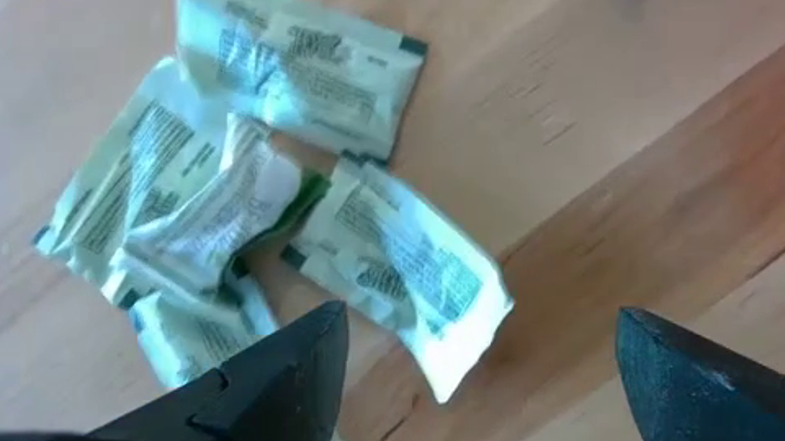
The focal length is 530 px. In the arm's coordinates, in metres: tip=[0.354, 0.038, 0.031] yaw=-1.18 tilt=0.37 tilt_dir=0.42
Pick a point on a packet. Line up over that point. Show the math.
Packet: at (381, 250)
Spot straight below the gripper: (486, 326)
Error right in the picture: about -0.026 m
Error up in the picture: about 0.017 m
Picture right, in the arm's axes = (cos(yaw), sin(yaw)) = (cos(-1.18), sin(-1.18)) = (0.381, -0.925)
Picture up, in the arm's axes = (-sin(yaw), cos(yaw)) = (0.925, 0.381)
Move = error right * picture right + error up * picture up = -0.026 * (0.381, -0.925) + 0.017 * (0.925, 0.381) = (0.006, 0.031) m
New position = tip + move = (0.354, 0.038) + (0.006, 0.031) = (0.360, 0.069) m
Length of the move = sqrt(0.006^2 + 0.031^2) = 0.032 m
Already lined up (within 0.02 m)? 0.032 >= 0.02, so no
